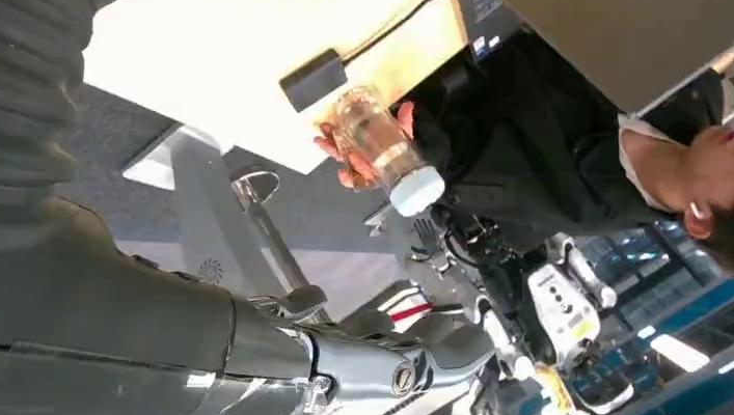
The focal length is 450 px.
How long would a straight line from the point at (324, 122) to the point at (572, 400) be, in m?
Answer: Straight line: 1.796 meters.
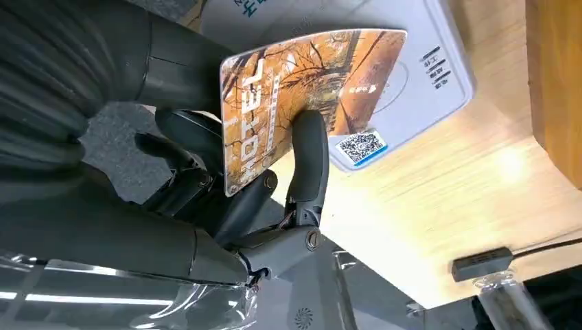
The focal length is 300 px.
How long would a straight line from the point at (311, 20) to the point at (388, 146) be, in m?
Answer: Straight line: 0.110 meters.
